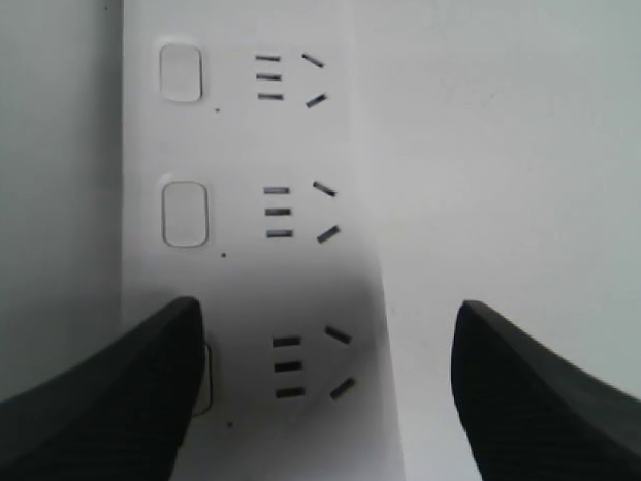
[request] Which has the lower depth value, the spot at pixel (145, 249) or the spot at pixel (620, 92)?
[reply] the spot at pixel (145, 249)
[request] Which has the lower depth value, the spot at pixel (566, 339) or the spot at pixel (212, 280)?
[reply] the spot at pixel (212, 280)
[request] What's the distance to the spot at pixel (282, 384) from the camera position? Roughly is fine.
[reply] around 131mm
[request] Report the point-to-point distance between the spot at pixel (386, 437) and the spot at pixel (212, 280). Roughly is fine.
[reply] around 62mm
